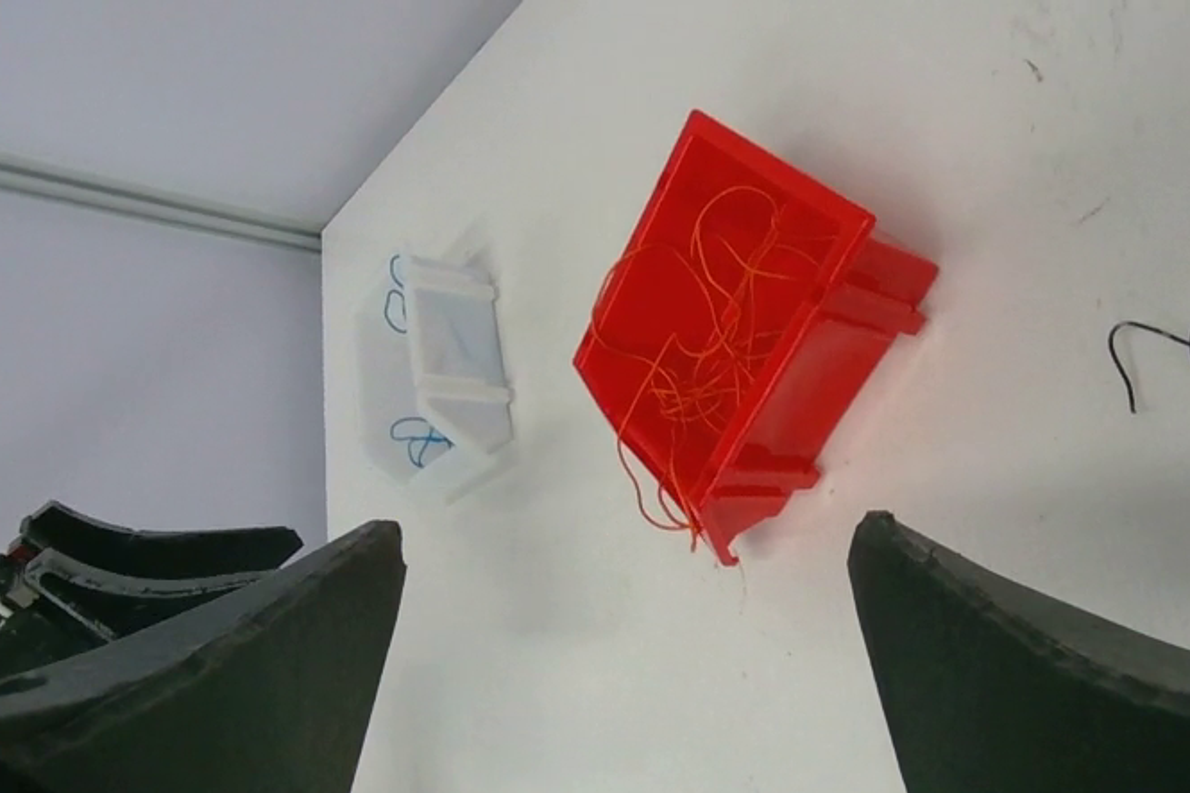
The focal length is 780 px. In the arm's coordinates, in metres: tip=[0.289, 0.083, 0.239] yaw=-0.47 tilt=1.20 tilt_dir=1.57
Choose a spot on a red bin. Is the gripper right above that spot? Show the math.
Red bin: pixel (756, 305)
Going straight down, the gripper lands at: (1074, 519)
Error right in the image ≈ -0.140 m
Error up in the image ≈ 0.110 m
Image right, in the arm's axes = (cos(yaw), sin(yaw)) = (cos(-0.47), sin(-0.47)) = (0.892, -0.453)
Image up, in the arm's axes = (-sin(yaw), cos(yaw)) = (0.453, 0.892)
Move = error right · image right + error up · image up = -0.140 · (0.892, -0.453) + 0.110 · (0.453, 0.892) = (-0.075, 0.162) m
Target = tip + move = (0.289, 0.083) + (-0.075, 0.162) = (0.214, 0.245) m
Distance to move = √((-0.075)² + 0.162²) = 0.179 m
Lined up (within 0.02 m)? 0.179 ≥ 0.02, so no
